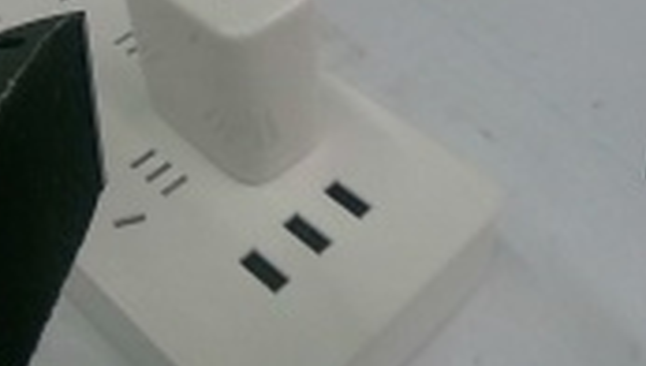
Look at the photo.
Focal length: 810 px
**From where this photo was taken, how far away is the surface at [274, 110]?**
0.188 m

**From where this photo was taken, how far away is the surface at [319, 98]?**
0.200 m

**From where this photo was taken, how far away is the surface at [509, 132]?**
0.252 m

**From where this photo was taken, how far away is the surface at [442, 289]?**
0.196 m

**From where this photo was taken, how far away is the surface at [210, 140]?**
0.202 m

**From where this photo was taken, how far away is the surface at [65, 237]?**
0.105 m

